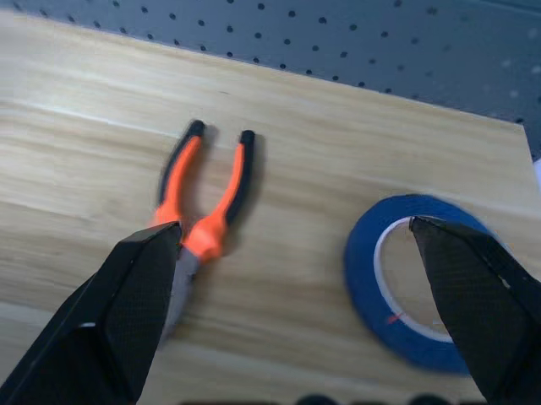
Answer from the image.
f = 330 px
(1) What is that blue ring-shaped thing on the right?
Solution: It's a roll of blue tape.
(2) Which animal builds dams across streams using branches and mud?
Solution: The beaver
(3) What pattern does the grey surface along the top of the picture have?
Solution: Rows of small dark holes
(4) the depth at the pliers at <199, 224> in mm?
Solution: 189 mm.
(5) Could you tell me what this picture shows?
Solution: A pair of orange and black pliers and a roll of blue tape lie on a light wooden surface, with two black gripper fingers in front and a grey perforated panel behind.
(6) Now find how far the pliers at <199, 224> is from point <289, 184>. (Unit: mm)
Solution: 71 mm.
